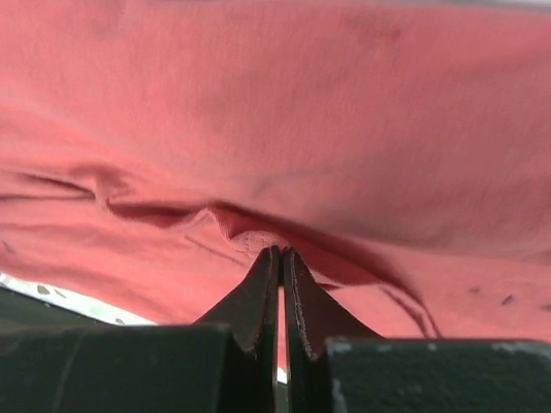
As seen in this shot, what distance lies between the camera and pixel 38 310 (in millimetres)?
379

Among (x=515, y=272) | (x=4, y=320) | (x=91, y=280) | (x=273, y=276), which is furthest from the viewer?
(x=4, y=320)

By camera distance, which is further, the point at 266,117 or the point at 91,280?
the point at 91,280

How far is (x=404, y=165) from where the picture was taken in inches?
4.38

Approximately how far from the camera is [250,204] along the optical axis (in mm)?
155

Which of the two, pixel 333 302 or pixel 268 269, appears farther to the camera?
pixel 268 269

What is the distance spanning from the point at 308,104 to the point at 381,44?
24mm

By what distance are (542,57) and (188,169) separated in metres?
0.105

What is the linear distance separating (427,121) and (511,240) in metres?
0.045

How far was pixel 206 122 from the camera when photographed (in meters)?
0.121

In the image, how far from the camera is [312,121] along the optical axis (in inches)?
4.42

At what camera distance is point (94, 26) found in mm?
118

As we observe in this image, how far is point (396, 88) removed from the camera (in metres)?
0.103

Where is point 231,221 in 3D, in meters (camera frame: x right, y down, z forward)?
(-0.018, 0.006, 0.166)

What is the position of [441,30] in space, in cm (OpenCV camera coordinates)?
(4.0, -4.2, 9.6)

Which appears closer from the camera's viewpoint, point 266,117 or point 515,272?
point 266,117

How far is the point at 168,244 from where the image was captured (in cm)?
20.8

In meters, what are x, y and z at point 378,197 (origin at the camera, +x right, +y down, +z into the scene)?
(0.031, -0.003, 0.123)

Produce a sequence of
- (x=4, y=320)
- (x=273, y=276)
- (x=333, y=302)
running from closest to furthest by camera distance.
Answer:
(x=333, y=302) → (x=273, y=276) → (x=4, y=320)

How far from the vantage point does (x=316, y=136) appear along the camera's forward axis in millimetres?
114

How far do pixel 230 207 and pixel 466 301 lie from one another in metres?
0.106

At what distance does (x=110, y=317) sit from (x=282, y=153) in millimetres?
285

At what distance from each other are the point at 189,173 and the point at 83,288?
185 millimetres
